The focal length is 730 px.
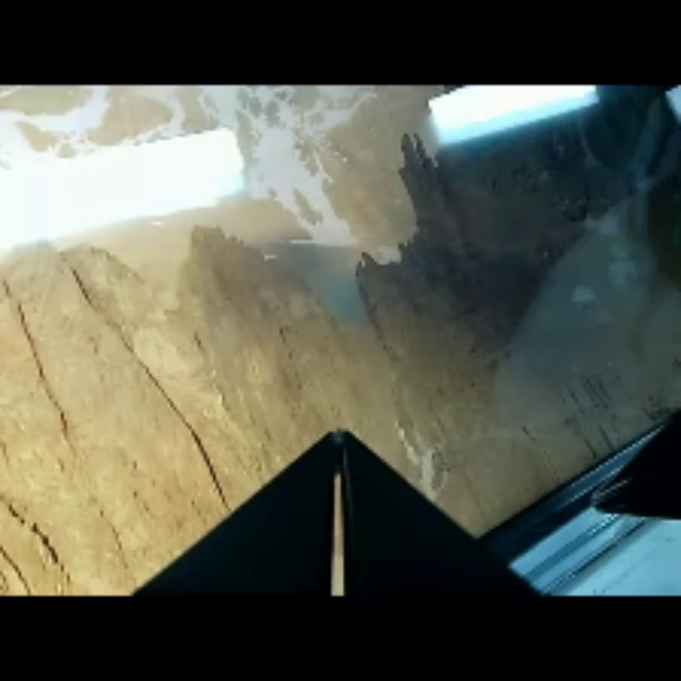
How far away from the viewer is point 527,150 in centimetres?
64.0

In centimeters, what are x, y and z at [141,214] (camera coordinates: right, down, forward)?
(-11.5, -9.0, 47.5)

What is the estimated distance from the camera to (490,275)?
1.958ft

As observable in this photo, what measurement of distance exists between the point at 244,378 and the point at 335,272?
10.8 centimetres

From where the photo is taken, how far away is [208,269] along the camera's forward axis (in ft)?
1.603

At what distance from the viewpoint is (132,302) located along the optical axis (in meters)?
0.461

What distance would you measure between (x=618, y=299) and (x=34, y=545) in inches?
20.46

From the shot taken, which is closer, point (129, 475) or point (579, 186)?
point (129, 475)

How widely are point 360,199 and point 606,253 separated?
25.4 centimetres

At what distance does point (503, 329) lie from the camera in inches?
23.28

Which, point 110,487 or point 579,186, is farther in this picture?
point 579,186

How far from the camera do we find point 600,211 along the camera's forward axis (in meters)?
0.666

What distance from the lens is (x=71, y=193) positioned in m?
0.457

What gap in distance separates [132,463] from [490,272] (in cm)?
32.6

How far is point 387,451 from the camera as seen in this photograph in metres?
0.522

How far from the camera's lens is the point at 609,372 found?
0.635 meters

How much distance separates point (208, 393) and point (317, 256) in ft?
0.431

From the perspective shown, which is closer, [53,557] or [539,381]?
[53,557]

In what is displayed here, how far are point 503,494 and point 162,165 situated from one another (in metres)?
0.347

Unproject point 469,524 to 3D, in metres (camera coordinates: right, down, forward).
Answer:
(0.114, 0.129, 0.544)

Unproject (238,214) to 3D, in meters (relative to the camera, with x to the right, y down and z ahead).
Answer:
(-0.055, -0.095, 0.506)
